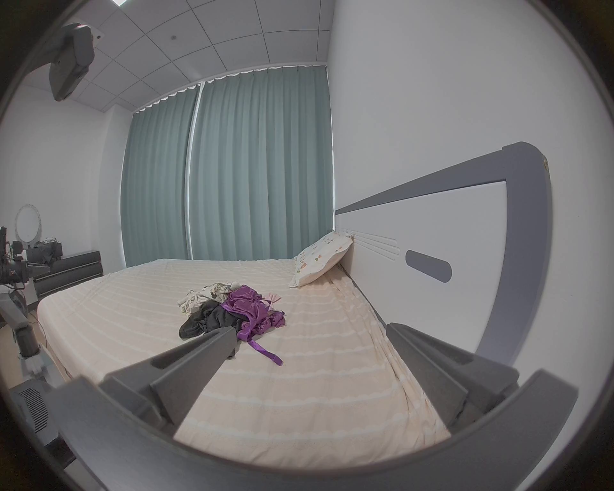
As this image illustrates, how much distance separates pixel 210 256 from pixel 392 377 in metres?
2.140

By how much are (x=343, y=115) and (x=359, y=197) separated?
2.597 feet

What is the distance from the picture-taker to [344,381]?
1.024ft

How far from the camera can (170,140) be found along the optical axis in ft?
5.423

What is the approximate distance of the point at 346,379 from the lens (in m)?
0.318

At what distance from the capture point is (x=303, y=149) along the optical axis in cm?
172.3

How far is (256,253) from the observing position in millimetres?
1893

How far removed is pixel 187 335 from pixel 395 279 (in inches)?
26.82

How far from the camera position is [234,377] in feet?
1.033

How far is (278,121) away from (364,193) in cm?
163.3

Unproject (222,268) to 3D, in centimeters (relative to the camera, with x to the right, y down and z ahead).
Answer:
(-69.4, 18.6, 127.6)

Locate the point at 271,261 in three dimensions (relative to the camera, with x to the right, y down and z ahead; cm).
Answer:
(-32.4, 14.7, 148.3)

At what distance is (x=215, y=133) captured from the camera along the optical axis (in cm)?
166.7

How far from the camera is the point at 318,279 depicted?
1003 mm

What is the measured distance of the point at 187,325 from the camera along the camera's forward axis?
18.89 inches

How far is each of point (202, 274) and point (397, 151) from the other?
1.364 metres

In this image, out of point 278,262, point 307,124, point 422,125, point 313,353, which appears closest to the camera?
point 422,125

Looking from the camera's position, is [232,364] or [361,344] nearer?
[232,364]

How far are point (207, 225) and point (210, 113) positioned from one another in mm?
1499

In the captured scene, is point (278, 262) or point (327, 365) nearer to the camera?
point (327, 365)

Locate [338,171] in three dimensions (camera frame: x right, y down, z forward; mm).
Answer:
(282, -663, 1402)

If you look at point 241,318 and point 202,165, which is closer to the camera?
point 241,318

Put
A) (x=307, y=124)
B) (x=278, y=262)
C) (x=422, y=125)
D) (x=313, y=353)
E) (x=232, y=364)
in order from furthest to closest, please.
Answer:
(x=307, y=124) > (x=278, y=262) > (x=313, y=353) > (x=232, y=364) > (x=422, y=125)
